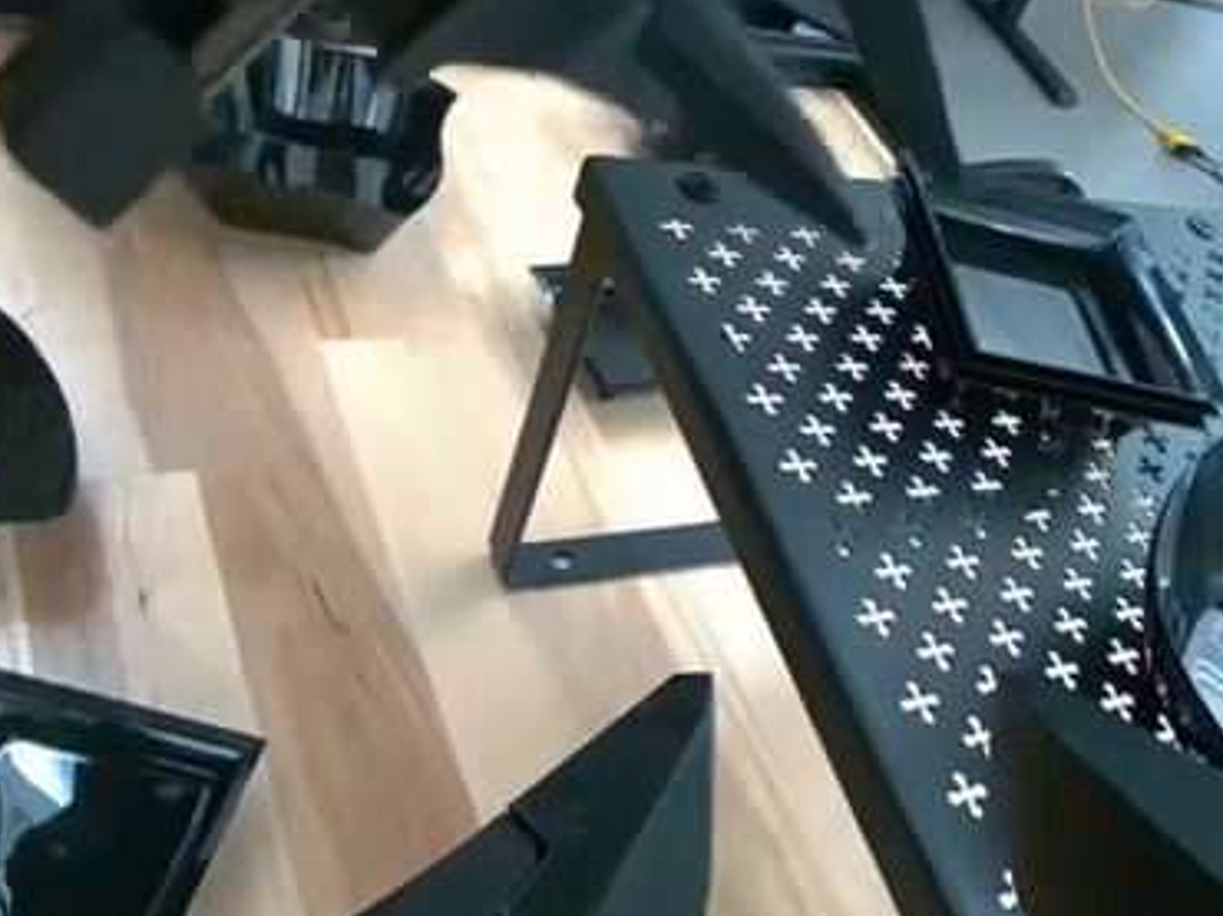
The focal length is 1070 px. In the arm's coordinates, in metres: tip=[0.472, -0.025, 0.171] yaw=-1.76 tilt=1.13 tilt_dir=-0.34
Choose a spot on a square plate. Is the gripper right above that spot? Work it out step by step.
Square plate: pixel (1032, 299)
Spot straight below the gripper: below the image
Offset right in the image ≈ 0.062 m
Offset up in the image ≈ 0.141 m
Image right, in the arm's axes = (cos(yaw), sin(yaw)) = (cos(-1.76), sin(-1.76)) = (-0.188, -0.982)
Image up, in the arm's axes = (-sin(yaw), cos(yaw)) = (0.982, -0.188)
Move = offset right × image right + offset up × image up = 0.062 × (-0.188, -0.982) + 0.141 × (0.982, -0.188) = (0.127, -0.087) m
Goal = tip + move = (0.472, -0.025) + (0.127, -0.087) = (0.599, -0.112) m
Length of the move = √(0.127² + (-0.087)²) = 0.154 m
Lined up (within 0.02 m)? 0.154 ≥ 0.02, so no
